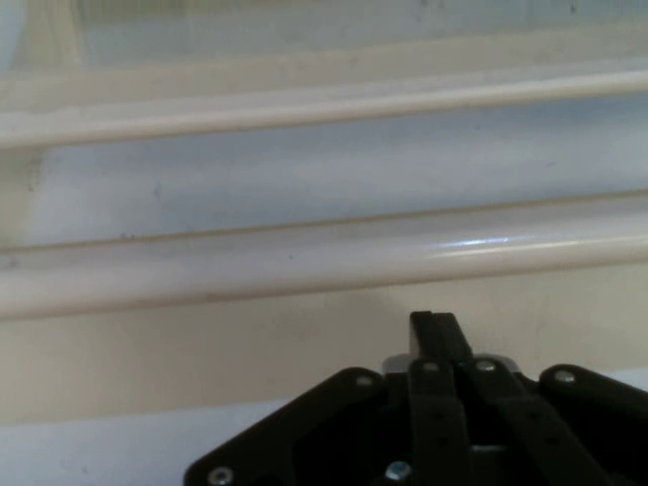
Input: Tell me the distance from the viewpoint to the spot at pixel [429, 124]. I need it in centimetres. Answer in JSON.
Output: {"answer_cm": 30.4}
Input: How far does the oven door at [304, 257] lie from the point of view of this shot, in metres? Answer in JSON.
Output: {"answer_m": 0.162}
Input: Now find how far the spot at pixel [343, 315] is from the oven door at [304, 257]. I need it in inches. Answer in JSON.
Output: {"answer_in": 3.8}
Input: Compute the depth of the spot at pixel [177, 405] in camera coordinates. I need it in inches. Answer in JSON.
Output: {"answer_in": 9.5}
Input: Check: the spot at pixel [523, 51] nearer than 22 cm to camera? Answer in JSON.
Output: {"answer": true}
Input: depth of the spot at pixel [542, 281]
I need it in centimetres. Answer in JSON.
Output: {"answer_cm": 25.7}
